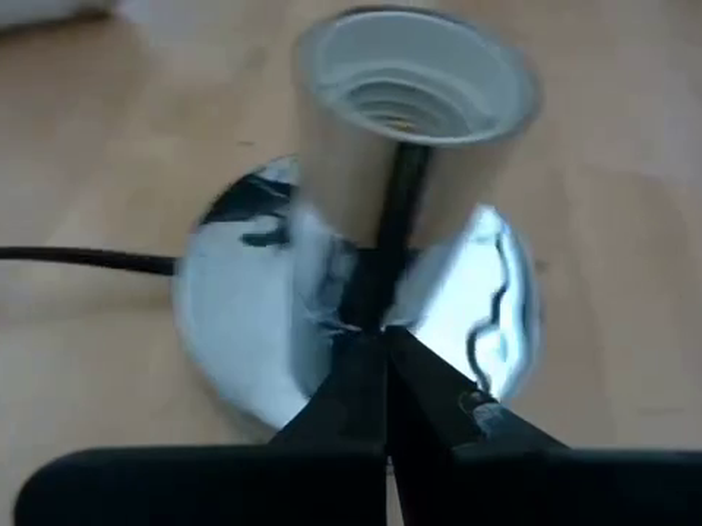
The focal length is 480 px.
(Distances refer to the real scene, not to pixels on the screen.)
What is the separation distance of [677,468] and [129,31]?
26.0cm

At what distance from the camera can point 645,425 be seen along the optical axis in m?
0.14

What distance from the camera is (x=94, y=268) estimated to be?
146 millimetres

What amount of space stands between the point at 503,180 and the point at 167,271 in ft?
0.44

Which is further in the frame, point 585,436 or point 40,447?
point 585,436

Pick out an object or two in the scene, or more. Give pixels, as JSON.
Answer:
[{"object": "upright white-lined threaded cup", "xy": [413, 91]}, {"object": "black cord", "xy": [15, 253]}]

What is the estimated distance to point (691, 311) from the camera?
166 millimetres

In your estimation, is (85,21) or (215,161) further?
(85,21)

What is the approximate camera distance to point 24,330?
5.17 inches

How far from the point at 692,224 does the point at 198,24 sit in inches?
9.47

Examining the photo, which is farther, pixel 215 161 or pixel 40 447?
pixel 215 161

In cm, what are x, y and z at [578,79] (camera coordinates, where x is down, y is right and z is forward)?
(-9.5, 11.7, 24.6)

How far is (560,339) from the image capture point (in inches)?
6.00

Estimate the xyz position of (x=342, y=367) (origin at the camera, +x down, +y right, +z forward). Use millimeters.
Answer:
(18, -1, 82)

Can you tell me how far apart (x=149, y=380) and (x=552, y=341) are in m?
0.12

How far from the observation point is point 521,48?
0.842 ft

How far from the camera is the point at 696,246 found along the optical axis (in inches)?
7.29

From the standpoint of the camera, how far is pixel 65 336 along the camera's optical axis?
0.13 m
